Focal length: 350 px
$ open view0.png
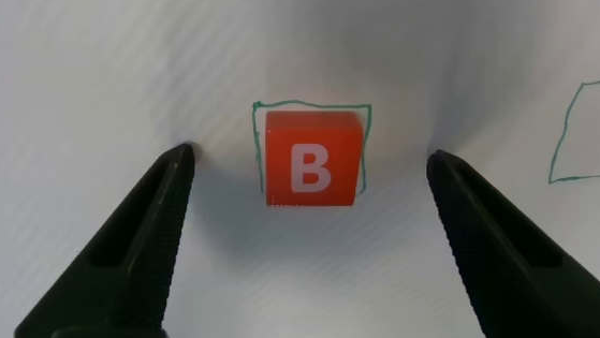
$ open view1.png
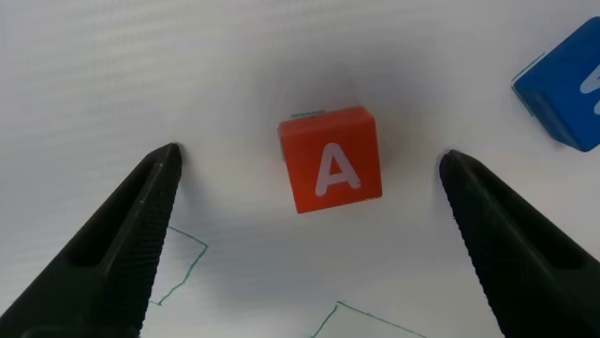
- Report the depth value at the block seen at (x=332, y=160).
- About 10.5 cm from the camera.
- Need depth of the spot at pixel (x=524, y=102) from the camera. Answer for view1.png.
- Somewhere near 11.0 cm.
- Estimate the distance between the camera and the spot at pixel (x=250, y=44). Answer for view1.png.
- About 9.6 cm.
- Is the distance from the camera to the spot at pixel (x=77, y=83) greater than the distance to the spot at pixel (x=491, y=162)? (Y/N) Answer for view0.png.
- N
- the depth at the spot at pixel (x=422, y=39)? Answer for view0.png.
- I'd estimate 10.8 cm.
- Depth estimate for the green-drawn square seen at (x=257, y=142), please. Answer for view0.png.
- 12.1 cm, roughly.
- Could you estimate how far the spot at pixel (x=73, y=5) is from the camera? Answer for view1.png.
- The depth is 8.8 cm.
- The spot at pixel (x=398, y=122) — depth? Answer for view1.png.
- I'd estimate 10.9 cm.
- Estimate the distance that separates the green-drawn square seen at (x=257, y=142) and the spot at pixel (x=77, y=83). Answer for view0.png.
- 6.0 cm
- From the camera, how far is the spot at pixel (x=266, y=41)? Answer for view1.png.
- Approximately 9.6 cm.
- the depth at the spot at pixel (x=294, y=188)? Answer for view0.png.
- Somewhere near 11.4 cm.
